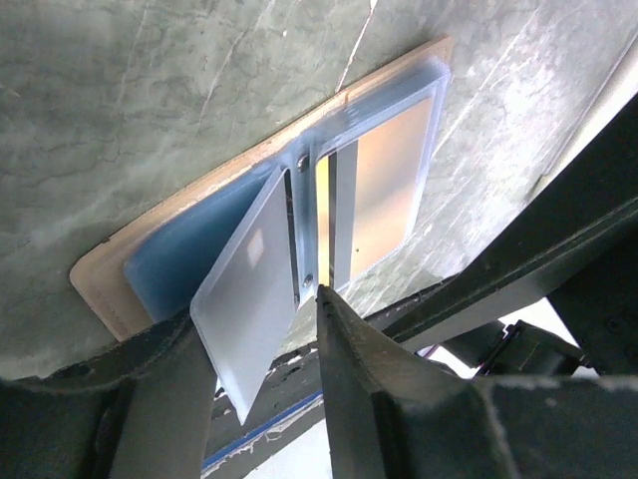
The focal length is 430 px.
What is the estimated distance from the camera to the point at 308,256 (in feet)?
0.571

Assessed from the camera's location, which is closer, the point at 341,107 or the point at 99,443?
the point at 99,443

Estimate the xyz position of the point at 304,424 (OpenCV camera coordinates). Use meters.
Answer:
(-0.012, 0.149, 0.345)

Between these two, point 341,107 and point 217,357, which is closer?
point 217,357

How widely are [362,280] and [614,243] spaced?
0.152 metres

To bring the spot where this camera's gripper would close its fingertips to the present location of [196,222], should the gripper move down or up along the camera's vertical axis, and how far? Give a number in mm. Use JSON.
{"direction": "up", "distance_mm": 23}

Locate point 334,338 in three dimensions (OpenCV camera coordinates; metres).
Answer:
(0.003, 0.023, 0.098)

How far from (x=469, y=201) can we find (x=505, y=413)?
34.0cm

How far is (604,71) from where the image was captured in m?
0.457

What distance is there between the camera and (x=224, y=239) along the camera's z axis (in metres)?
0.131

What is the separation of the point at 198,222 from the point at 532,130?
34.2cm

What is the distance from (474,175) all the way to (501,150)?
0.129 ft

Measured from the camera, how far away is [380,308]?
1.100 ft

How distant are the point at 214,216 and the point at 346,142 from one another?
49 mm

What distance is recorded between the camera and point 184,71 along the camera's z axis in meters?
0.097

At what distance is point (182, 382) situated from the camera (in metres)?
0.087

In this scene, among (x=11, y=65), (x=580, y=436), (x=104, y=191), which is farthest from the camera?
(x=104, y=191)

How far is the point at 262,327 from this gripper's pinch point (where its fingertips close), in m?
0.018

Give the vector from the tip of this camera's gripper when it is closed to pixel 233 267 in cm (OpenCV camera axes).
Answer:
(-0.7, -1.0, -2.6)

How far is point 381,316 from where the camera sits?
34.9 cm

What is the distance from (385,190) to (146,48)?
0.112m

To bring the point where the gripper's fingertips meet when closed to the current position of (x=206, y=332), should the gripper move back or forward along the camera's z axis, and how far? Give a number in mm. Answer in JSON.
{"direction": "back", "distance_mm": 37}

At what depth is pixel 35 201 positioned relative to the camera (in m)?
0.087

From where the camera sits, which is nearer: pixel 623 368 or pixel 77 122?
pixel 77 122

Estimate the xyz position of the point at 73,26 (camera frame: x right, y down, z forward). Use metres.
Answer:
(-0.045, -0.039, 0.075)

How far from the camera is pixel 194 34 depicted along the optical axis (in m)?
0.094

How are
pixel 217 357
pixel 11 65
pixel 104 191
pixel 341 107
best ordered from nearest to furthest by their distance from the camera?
pixel 11 65, pixel 104 191, pixel 217 357, pixel 341 107
